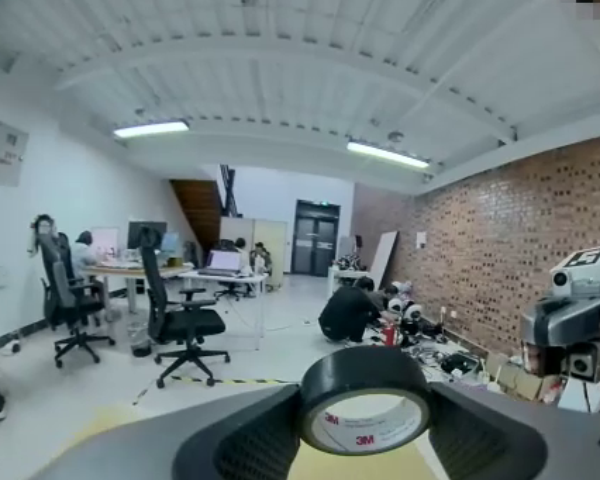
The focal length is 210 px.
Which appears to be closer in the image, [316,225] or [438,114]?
[438,114]

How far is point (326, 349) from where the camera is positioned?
7.124ft

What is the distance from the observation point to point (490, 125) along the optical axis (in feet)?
5.624

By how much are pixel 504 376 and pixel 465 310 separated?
50.70 inches

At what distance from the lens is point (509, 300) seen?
153.2 cm

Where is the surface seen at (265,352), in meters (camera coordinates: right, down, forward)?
(-0.409, 1.153, 2.088)

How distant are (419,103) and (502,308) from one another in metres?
2.461

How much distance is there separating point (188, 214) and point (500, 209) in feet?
22.864

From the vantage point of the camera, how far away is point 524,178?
154.1 cm

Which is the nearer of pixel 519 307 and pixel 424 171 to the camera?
pixel 519 307

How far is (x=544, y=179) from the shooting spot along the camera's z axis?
1.285 meters

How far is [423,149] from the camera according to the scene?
3033 mm

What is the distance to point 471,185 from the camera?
2.436 meters

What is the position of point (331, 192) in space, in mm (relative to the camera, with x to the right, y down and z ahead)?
(969, -1549, 6855)

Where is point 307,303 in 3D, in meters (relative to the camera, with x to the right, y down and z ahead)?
(0.126, 1.279, 4.245)

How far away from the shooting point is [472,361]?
145.5 centimetres

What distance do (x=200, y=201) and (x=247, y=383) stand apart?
17.364 feet

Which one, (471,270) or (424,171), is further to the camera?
(424,171)

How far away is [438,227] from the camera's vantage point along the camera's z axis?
311.6 cm

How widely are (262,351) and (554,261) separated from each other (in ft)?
10.221

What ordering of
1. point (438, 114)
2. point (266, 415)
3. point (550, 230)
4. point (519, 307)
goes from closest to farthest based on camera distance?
point (266, 415) → point (550, 230) → point (519, 307) → point (438, 114)

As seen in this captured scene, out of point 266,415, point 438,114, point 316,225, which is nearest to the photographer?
point 266,415

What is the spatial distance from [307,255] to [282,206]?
5.571ft
